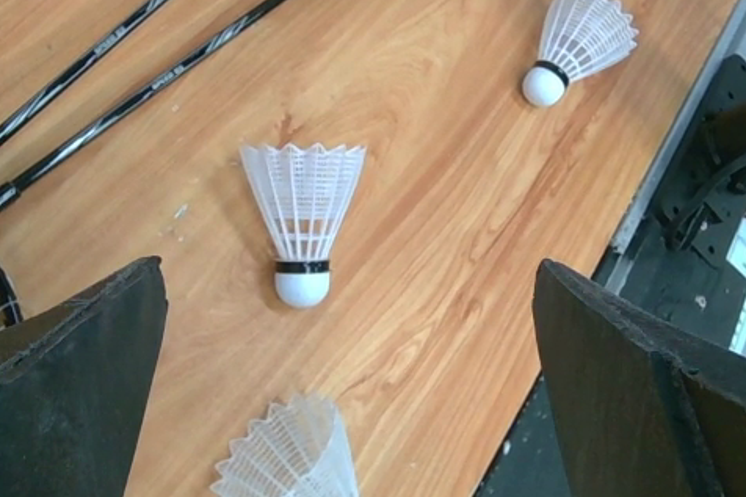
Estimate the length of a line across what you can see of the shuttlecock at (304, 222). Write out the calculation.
Physical size ≈ 7.7 cm
Edges: (304, 148), (304, 308)
Apparent size = 308 − 148 = 160 px
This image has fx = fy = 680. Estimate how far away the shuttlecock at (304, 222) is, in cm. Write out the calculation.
Depth = focal length × physical size / apparent size = 680 × 7.7 / 160 = 32.7 cm
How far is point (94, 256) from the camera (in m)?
0.303
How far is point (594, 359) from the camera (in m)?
0.112
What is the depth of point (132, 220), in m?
0.315
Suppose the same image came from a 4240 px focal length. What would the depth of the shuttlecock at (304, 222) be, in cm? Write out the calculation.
Depth = focal length × physical size / apparent size = 4240 × 7.7 / 160 = 204.1 cm
